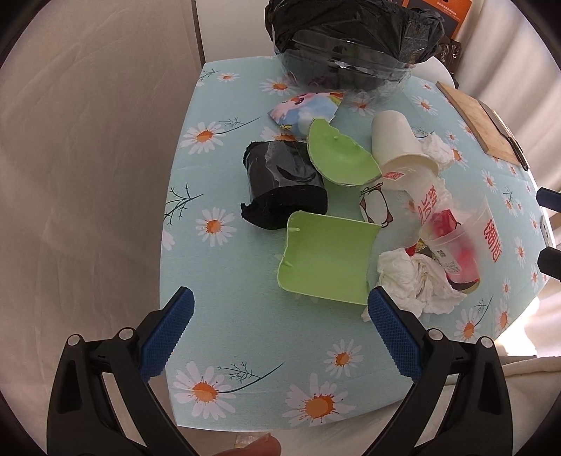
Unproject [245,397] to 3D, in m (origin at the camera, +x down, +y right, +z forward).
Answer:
(0.151, -0.031, 0.148)

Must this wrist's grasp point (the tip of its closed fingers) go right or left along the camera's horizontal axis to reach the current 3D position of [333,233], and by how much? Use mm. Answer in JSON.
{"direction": "right", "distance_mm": 45}

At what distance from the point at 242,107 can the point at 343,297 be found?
0.28 meters

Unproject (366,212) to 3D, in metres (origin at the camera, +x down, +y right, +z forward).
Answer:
(-0.017, 0.092, 0.219)

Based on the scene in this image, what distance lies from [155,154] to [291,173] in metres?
0.56

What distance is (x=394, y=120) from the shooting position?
20.5cm

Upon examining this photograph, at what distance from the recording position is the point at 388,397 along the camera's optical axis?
14.6cm

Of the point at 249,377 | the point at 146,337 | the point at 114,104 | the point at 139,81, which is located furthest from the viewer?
the point at 139,81

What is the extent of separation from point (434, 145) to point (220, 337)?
281 mm

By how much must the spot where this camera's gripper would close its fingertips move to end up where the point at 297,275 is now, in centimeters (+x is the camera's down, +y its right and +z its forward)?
(0.3, 1.3, 3.8)

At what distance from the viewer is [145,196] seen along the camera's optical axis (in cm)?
49.1

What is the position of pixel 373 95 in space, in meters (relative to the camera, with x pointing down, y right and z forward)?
(-0.204, 0.144, 0.266)

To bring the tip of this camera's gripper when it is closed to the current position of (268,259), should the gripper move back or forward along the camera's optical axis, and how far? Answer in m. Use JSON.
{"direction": "forward", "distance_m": 0.067}

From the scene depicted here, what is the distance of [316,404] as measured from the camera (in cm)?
14.7

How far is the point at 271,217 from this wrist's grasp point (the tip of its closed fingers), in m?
0.07

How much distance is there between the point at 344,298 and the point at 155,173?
1.991 feet

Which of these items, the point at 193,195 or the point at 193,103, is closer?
the point at 193,195

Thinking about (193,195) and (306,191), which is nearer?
(306,191)

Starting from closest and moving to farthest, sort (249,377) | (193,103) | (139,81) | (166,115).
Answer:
(249,377) → (193,103) → (139,81) → (166,115)

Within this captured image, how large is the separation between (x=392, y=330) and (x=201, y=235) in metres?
0.18

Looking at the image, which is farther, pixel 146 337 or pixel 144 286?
pixel 144 286

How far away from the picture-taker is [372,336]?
0.564 feet

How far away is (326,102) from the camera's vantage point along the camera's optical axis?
22.7 centimetres

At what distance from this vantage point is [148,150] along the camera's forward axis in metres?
0.50

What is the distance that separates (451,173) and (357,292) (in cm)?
25.8

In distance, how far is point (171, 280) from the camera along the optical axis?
18.5cm

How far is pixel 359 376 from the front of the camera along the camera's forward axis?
0.515 feet
